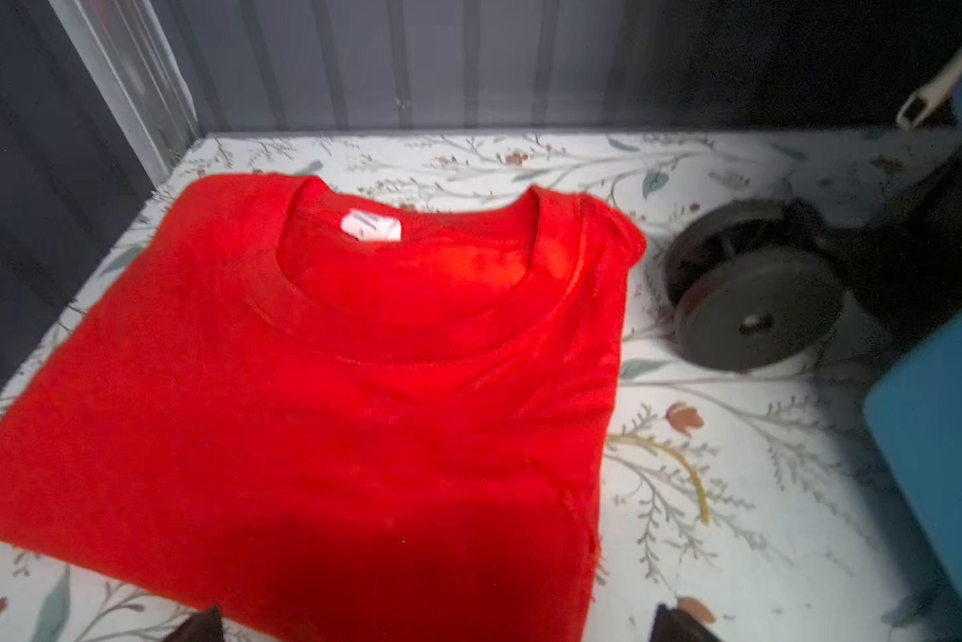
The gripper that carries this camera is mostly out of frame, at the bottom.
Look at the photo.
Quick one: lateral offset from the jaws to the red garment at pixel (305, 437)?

left: 5.0 cm

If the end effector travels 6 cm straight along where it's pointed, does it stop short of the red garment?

yes

